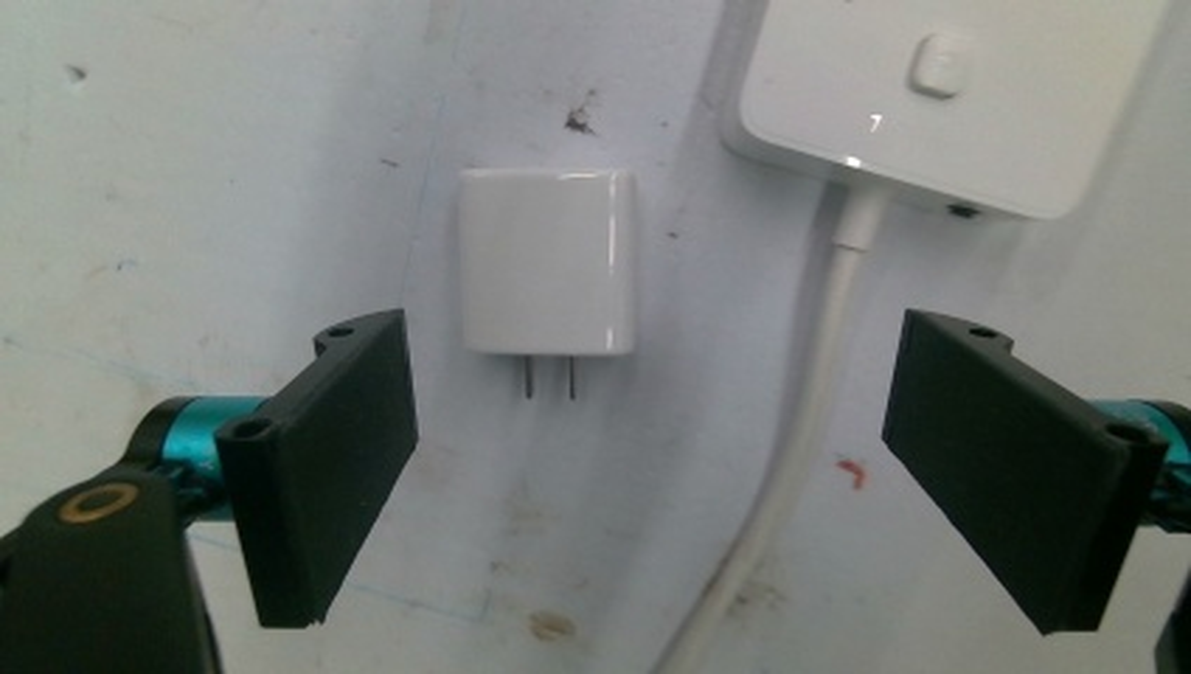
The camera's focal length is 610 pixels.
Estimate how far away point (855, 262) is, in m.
0.166
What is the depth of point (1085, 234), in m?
0.173
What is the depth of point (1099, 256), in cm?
17.4
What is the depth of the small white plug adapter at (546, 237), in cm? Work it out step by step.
Real size ~ 4.8 cm
Opposite edges: (546, 172), (546, 355)
Apparent size = 355 - 172 = 183 px
Distance = focal length * real size / apparent size = 610 * 4.8 / 183 = 16.0 cm
